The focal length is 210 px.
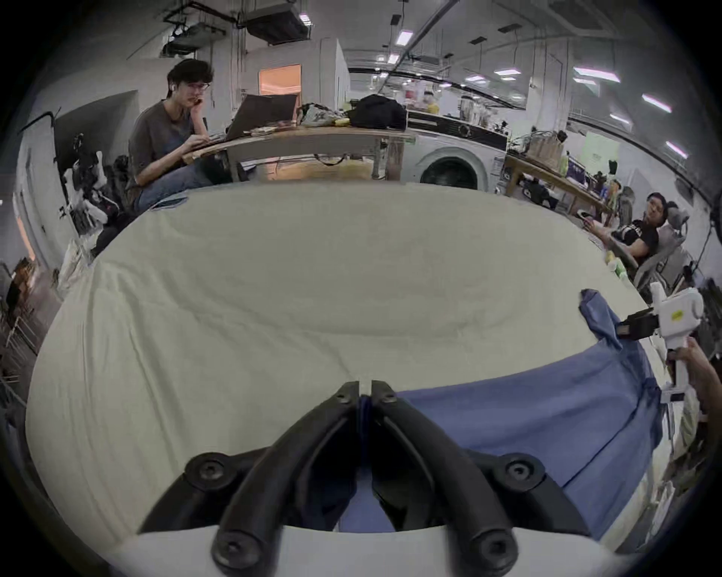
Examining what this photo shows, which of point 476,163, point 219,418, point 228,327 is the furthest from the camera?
point 476,163

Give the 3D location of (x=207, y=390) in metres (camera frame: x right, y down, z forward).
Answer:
(-0.162, 0.107, 0.170)

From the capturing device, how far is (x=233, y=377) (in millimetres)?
186

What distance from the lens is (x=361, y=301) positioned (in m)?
0.25

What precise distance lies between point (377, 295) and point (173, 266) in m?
0.37

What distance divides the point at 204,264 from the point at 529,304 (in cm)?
54.7

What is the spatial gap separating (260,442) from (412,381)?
154 millimetres

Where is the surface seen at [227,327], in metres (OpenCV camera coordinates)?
(-0.165, 0.047, 0.228)

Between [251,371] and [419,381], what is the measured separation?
170 mm

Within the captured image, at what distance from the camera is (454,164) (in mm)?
988

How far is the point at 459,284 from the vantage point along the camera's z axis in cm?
28.1

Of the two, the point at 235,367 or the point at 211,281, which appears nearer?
the point at 235,367

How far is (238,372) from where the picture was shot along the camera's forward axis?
0.624 ft

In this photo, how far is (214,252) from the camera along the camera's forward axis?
1.080 feet

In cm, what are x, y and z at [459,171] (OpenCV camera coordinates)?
(56.0, -67.6, 101.9)

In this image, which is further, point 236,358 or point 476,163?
point 476,163

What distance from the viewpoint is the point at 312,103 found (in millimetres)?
811

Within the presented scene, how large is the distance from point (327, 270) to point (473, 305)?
0.672ft

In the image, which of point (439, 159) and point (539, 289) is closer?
point (539, 289)

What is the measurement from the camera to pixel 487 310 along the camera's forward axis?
25.9 cm

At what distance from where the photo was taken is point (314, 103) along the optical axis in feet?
2.66

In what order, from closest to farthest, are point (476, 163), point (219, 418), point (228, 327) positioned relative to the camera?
point (219, 418) < point (228, 327) < point (476, 163)

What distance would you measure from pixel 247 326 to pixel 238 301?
0.05 meters
